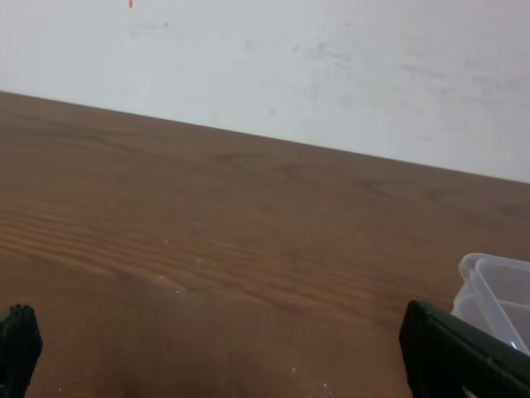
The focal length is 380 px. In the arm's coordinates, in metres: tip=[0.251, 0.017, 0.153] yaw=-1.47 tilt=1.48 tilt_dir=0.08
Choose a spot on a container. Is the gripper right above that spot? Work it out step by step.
Container: pixel (522, 291)
Spot straight below the gripper: below the image
Offset right in the image ≈ 0.224 m
Offset up in the image ≈ 0.116 m
Image right, in the arm's axes = (cos(yaw), sin(yaw)) = (cos(-1.47), sin(-1.47)) = (0.101, -0.995)
Image up, in the arm's axes = (-sin(yaw), cos(yaw)) = (0.995, 0.101)
Move = offset right × image right + offset up × image up = 0.224 × (0.101, -0.995) + 0.116 × (0.995, 0.101) = (0.138, -0.211) m
New position = tip + move = (0.251, 0.017) + (0.138, -0.211) = (0.389, -0.194) m
Distance to move = √(0.138² + (-0.211)²) = 0.252 m
Lined up (within 0.02 m)? 0.252 ≥ 0.02, so no
